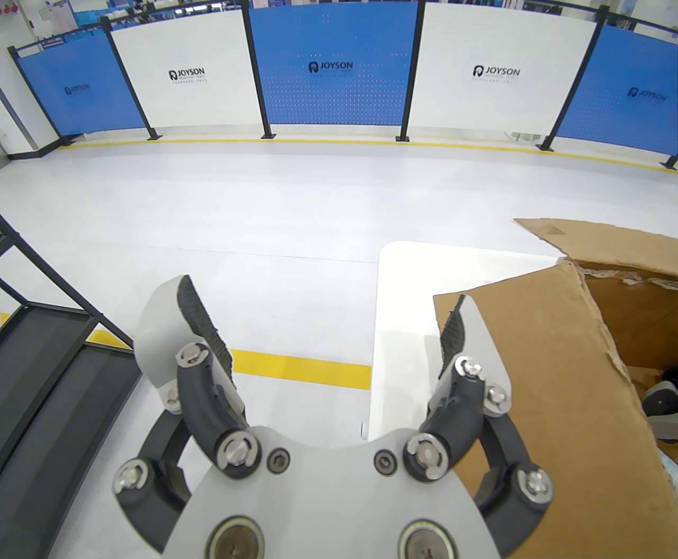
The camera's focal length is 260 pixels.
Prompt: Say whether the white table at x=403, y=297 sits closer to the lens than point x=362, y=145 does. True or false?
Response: True.

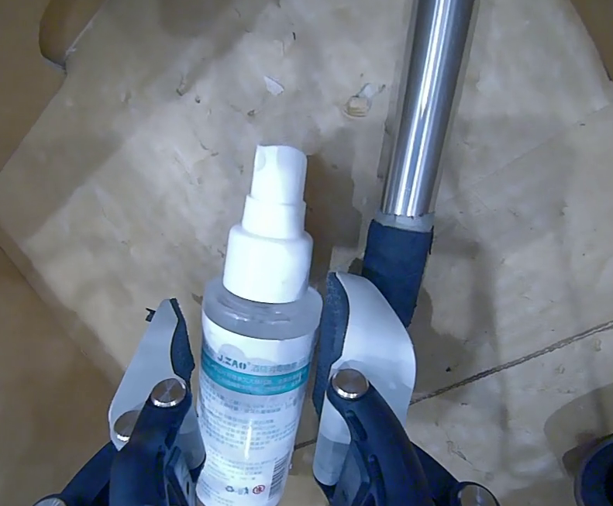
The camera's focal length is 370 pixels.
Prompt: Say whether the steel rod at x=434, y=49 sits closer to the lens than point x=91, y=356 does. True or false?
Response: True.

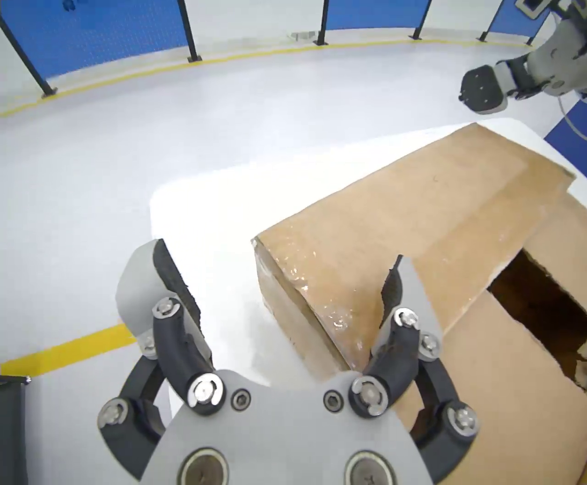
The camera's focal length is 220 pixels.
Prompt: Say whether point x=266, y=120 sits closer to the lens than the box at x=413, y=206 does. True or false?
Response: False.

